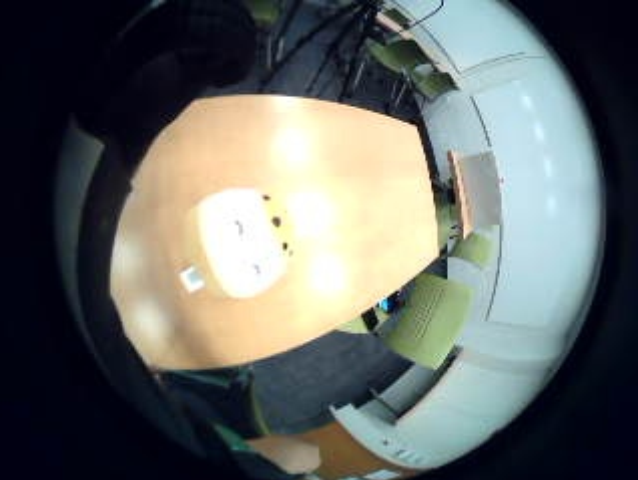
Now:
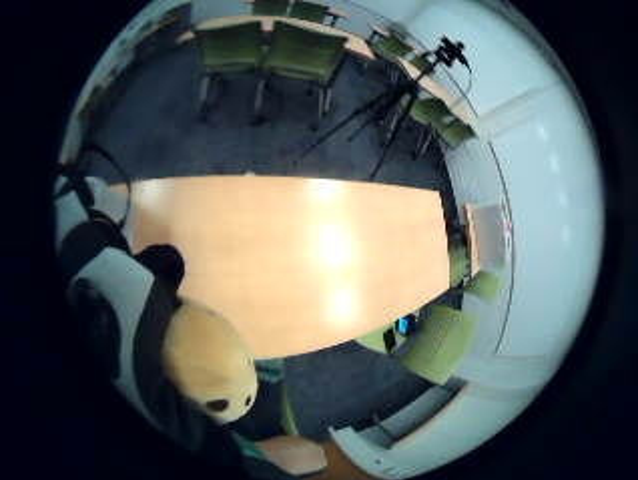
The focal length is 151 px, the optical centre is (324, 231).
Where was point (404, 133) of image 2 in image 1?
[374, 85]
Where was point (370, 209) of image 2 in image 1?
[292, 130]
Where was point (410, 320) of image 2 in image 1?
[392, 296]
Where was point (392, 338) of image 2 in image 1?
[373, 318]
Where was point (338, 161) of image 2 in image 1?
hidden
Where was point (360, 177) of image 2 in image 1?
hidden
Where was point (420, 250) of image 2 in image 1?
[395, 199]
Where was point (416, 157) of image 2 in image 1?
[389, 110]
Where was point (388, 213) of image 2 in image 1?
[330, 137]
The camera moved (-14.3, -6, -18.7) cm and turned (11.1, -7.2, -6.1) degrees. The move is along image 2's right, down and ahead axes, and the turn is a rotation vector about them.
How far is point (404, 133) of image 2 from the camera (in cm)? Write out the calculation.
Match in image 1: (374, 85)
Lens distortion: too large to triangulate
Depth by eye ≈ 168.2 cm
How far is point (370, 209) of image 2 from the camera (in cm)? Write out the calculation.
Match in image 1: (292, 130)
Lens distortion: too large to triangulate
Depth by eye ≈ 43.5 cm
